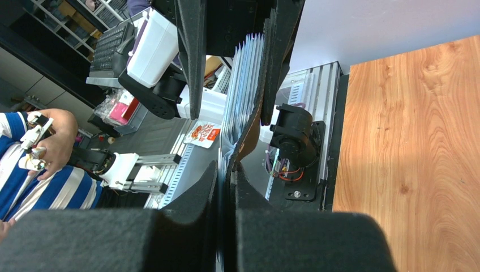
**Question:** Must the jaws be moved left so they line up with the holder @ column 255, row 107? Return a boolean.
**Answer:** false

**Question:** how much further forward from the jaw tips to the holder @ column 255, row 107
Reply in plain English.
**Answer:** The forward distance from the fingertips along the tool axis to the holder @ column 255, row 107 is 0.016 meters.

